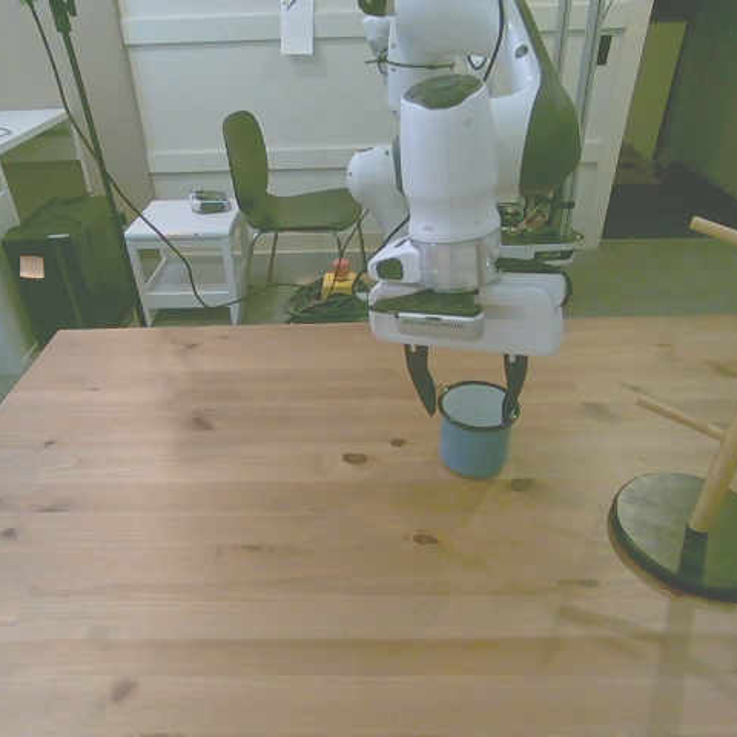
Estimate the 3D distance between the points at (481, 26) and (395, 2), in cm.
11.3
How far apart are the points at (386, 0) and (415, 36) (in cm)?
16.6
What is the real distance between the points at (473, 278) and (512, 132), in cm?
14.5
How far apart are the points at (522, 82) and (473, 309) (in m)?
0.24
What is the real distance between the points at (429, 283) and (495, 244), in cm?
6.9
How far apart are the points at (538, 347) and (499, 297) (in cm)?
6.2
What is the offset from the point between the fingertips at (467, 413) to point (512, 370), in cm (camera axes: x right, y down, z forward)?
2.9, -4.9, -7.0
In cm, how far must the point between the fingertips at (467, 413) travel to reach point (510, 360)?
10.0
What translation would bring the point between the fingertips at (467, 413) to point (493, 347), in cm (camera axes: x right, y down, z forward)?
0.8, -7.2, -8.0
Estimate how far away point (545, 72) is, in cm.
59.8
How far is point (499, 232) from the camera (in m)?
0.56
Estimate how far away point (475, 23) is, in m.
0.66
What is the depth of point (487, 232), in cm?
54.5
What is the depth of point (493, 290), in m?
0.57
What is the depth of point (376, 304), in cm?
64.4
